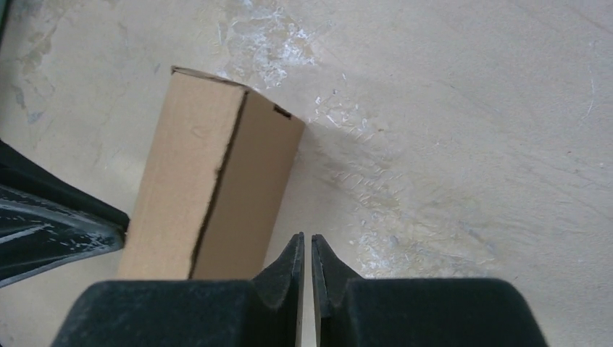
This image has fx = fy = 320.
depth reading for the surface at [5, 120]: 38.9 centimeters
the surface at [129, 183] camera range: 30.5 centimeters
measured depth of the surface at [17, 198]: 15.3 centimeters
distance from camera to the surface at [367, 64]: 22.6 centimeters
